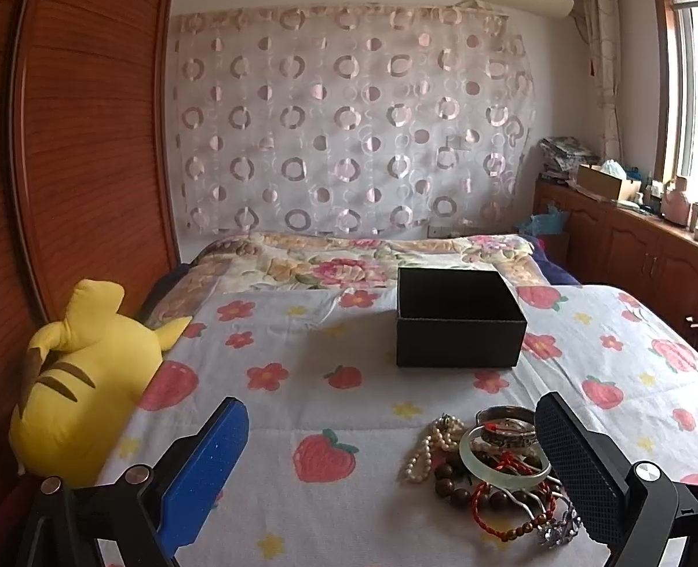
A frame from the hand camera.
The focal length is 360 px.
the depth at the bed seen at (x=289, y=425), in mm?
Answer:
It's about 282 mm away.
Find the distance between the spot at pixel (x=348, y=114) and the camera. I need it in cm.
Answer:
Depth: 196.1 cm.
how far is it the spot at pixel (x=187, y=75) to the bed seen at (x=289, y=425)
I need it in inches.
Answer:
Just about 90.1 in.
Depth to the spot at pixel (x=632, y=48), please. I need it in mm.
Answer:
I'd estimate 1293 mm.
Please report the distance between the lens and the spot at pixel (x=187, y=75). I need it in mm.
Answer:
The camera is 1787 mm from the spot at pixel (x=187, y=75).
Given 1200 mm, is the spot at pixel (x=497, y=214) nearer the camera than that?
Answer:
No
